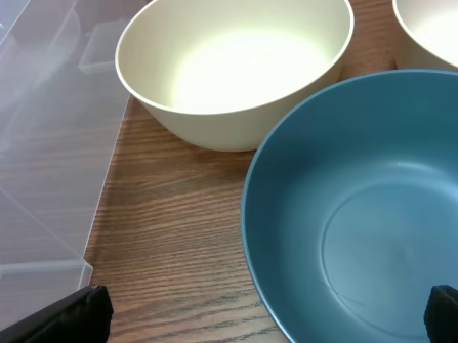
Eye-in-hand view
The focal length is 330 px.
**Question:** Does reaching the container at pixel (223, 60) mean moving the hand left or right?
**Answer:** Left.

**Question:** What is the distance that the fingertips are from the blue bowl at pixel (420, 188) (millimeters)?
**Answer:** ~159mm.

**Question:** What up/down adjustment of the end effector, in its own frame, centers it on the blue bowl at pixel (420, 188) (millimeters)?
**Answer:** Down by 21mm.

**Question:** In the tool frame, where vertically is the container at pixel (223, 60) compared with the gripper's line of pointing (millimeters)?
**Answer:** Up by 47mm.

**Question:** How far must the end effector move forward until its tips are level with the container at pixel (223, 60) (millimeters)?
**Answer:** ~243mm.

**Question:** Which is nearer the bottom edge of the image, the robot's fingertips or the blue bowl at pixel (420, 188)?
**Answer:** The robot's fingertips.

